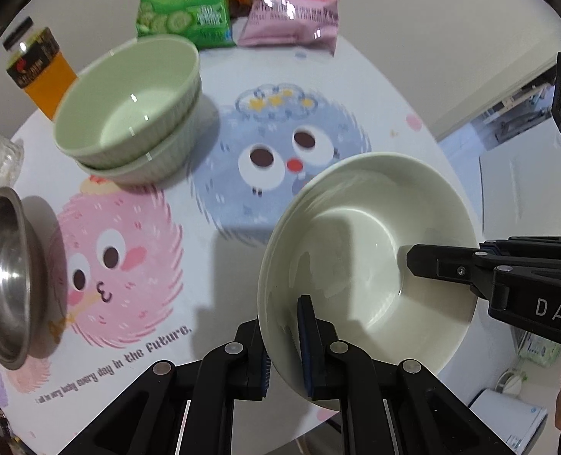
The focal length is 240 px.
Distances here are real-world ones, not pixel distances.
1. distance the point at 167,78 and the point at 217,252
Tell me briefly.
Estimated: 16.5 cm.
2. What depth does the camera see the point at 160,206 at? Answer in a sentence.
That's 18.4 cm.
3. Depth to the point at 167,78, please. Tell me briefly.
Maybe 16.5 cm.
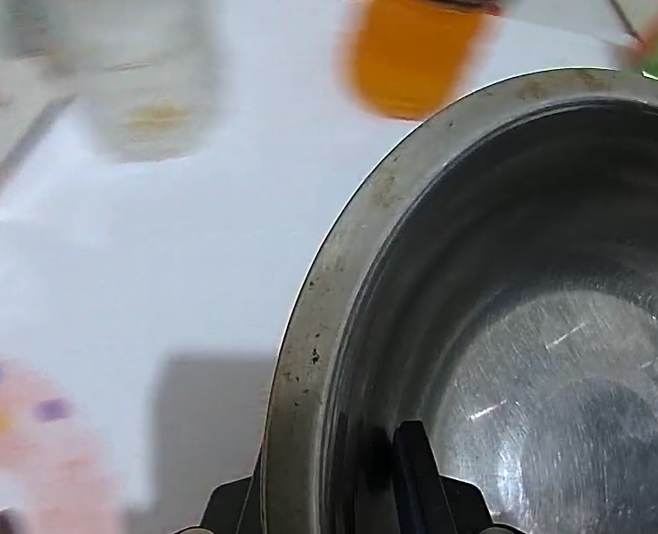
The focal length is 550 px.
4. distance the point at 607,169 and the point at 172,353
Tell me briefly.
Estimated: 18.2 cm.
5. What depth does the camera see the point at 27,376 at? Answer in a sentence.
That's 21.4 cm.
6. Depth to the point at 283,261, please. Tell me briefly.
Maybe 24.5 cm.
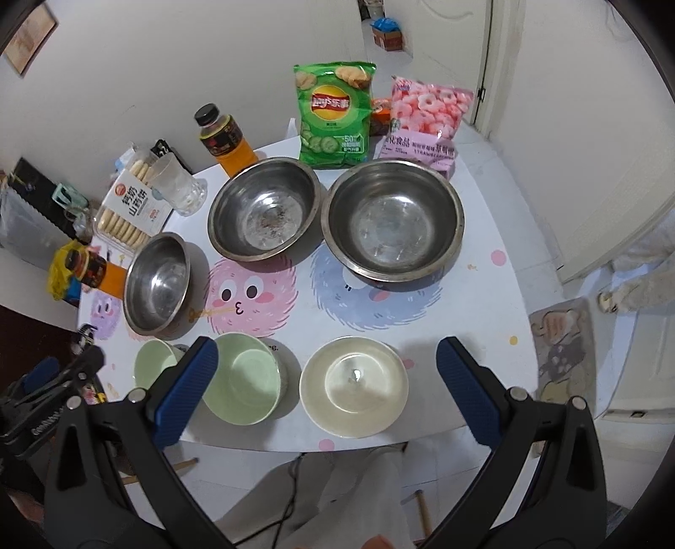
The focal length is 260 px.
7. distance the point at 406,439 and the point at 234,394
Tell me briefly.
Estimated: 24.2 cm.
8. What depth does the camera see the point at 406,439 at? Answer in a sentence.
That's 26.7 cm.
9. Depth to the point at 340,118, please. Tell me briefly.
Maybe 35.5 cm.
